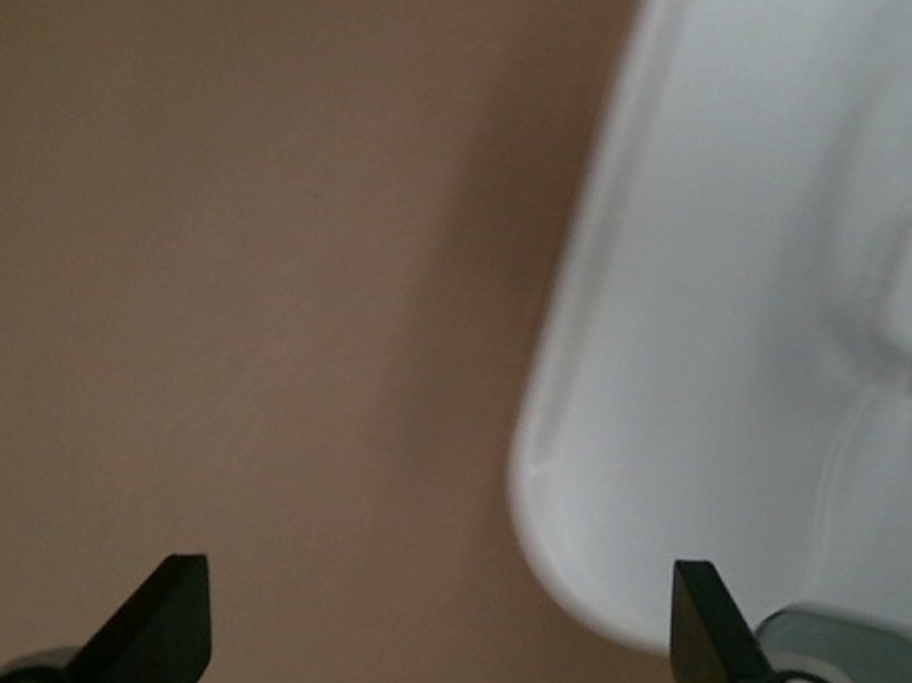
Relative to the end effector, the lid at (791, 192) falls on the right.
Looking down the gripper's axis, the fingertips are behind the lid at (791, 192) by three inches.
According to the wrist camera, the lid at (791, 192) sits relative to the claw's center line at three inches up.
